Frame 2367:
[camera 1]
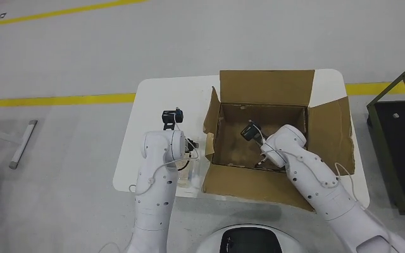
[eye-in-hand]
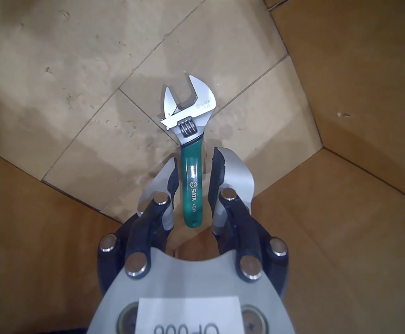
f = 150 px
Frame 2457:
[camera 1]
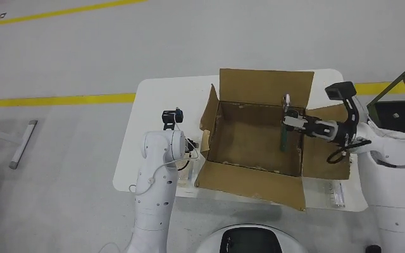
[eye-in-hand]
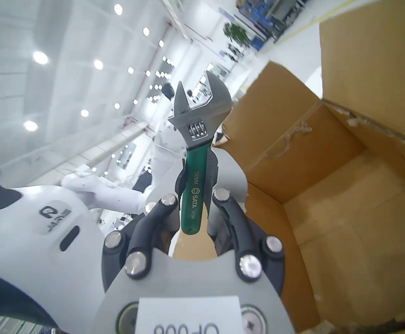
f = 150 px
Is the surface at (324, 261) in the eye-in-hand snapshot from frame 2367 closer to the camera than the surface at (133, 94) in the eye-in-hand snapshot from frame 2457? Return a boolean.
True

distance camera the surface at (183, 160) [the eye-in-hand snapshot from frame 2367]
~0.127m.

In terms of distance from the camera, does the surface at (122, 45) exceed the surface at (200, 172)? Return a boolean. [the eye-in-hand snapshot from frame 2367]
False

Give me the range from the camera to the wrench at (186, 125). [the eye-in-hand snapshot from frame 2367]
~0.117m.

